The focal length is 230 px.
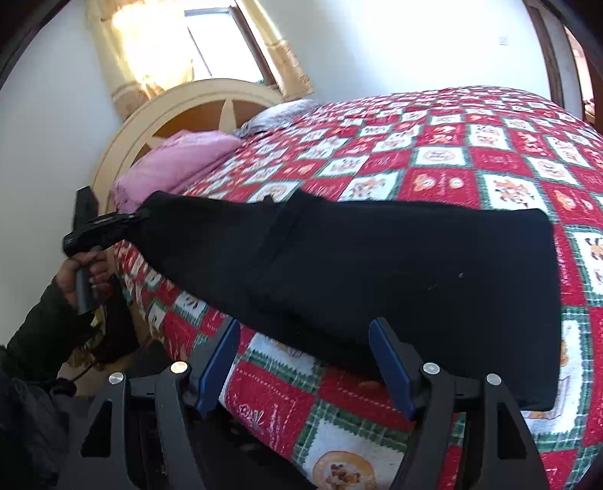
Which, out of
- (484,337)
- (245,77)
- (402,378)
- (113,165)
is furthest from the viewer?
(245,77)

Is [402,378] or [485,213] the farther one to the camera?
[485,213]

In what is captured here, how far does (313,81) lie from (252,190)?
2399mm

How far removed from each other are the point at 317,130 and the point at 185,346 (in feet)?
2.247

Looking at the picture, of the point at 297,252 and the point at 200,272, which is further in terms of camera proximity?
the point at 200,272

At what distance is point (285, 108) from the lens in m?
1.333

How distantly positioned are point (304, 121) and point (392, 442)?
1173 mm

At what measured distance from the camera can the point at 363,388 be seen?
0.400 feet

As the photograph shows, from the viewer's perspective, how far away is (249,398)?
154 millimetres

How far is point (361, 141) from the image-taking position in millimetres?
478

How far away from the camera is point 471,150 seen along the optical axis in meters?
0.270

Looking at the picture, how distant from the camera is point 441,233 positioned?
0.158 meters

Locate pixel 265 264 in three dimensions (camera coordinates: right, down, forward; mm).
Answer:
(-35, 19, 225)

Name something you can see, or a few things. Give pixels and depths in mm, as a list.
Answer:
- grey pillow (278,112): 1300 mm
- cream arched headboard (156,112): 965 mm
- bed (434,150): 308 mm
- folded pink blanket (175,161): 772 mm

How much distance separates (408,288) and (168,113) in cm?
144.6

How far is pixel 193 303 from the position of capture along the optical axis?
0.878ft

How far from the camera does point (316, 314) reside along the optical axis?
159 millimetres

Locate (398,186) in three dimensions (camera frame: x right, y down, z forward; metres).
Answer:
(0.116, -0.073, 0.260)
